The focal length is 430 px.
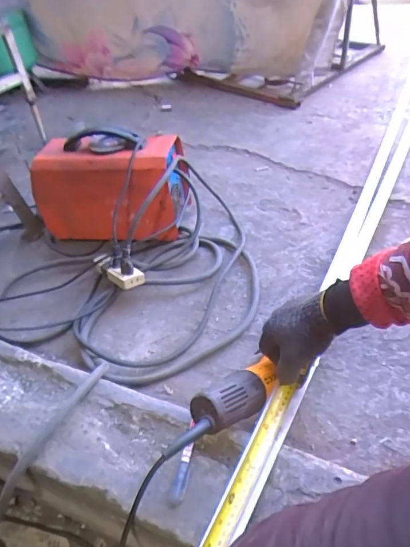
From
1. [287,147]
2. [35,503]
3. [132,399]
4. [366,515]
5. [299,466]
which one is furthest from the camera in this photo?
[287,147]

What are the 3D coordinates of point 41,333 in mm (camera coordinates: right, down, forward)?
(-309, 113, 813)

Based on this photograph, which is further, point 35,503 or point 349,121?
point 349,121

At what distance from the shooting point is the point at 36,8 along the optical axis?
1467 mm

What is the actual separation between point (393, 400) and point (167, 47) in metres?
1.370

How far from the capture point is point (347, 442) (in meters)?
0.622

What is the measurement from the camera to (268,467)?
0.498 metres

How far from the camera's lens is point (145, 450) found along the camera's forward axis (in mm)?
553

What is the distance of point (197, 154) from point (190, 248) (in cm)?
45.2

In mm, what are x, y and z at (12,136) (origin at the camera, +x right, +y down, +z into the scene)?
(-662, -471, 1478)

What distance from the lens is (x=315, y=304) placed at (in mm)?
526

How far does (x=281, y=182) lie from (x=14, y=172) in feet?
2.607

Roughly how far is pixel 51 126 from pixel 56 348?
1.003 m

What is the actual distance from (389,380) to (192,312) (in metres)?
0.363

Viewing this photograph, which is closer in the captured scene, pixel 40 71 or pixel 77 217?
pixel 77 217

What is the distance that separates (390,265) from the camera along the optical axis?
44.7cm

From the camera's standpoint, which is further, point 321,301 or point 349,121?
point 349,121

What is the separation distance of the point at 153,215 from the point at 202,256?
0.137 metres

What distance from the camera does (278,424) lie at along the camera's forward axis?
1.784 ft

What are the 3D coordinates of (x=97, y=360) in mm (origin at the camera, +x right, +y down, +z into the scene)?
(-184, 149, 734)

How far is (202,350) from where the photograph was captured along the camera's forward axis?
76.3 centimetres

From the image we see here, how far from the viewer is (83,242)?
1006 mm

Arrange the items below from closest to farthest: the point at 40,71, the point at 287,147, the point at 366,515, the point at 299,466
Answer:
the point at 366,515 → the point at 299,466 → the point at 287,147 → the point at 40,71
